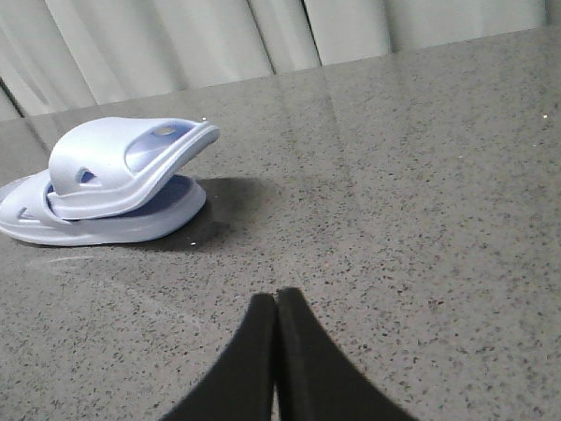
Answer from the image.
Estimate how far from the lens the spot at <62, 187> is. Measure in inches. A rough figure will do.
14 inches
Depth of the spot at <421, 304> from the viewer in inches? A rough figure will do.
10 inches
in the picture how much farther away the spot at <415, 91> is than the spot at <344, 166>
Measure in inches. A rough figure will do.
3 inches
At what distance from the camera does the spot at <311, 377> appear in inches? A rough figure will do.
3 inches
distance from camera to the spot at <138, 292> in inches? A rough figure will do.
13 inches
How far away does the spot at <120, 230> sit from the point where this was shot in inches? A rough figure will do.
15 inches
